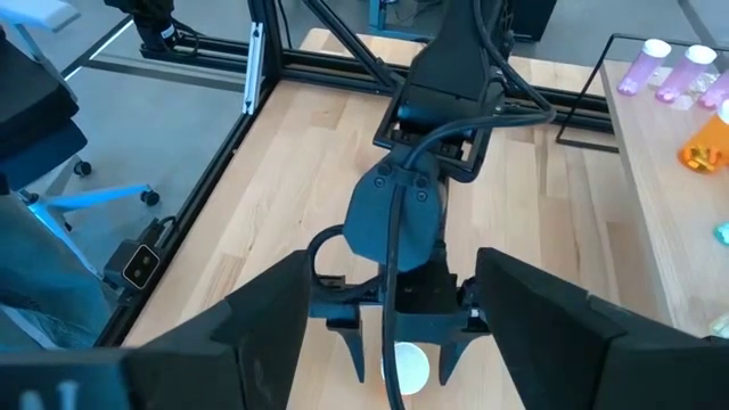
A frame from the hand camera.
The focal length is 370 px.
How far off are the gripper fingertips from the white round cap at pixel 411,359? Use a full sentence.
The distance separating the white round cap at pixel 411,359 from the fingertips is 27.9 cm.
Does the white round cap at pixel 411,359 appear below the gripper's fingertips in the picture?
Yep.
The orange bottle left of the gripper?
nope
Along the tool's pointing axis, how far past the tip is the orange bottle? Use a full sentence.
Measured along the approach axis, the fingertips are short of the orange bottle by 28.1 cm.
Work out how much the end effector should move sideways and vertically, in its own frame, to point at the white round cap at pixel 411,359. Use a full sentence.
To center the white round cap at pixel 411,359 on the tool axis, the gripper moves 3.5 cm to the right and 20.8 cm down.
